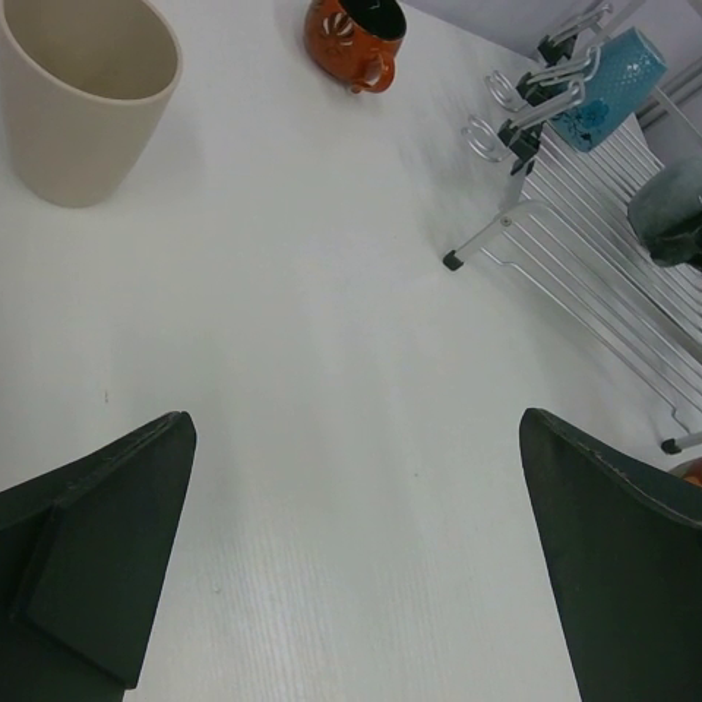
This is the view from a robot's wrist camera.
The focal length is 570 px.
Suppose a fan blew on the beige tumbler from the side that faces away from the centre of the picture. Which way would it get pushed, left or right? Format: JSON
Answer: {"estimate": "right"}
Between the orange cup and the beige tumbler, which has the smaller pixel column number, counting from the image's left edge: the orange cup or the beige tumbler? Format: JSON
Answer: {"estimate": "the beige tumbler"}
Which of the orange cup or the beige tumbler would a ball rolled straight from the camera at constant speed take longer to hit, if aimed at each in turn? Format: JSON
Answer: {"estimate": "the orange cup"}
